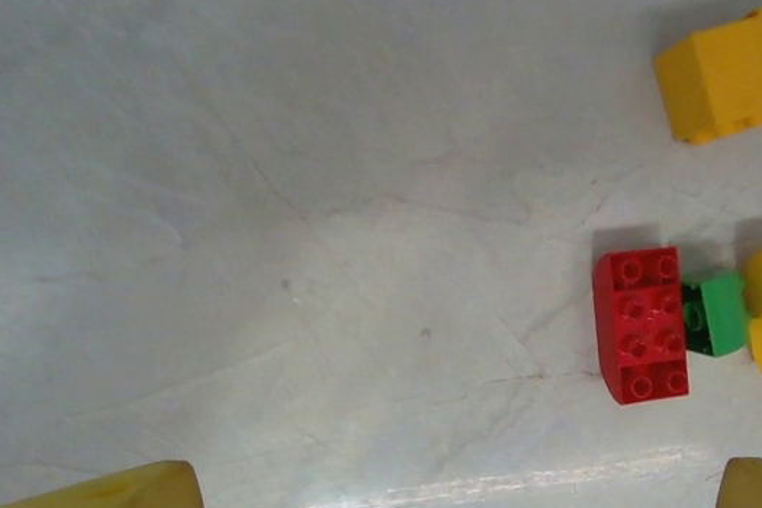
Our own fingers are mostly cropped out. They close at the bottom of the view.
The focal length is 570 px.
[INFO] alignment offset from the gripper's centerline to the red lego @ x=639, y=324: Right by 77 mm and down by 49 mm
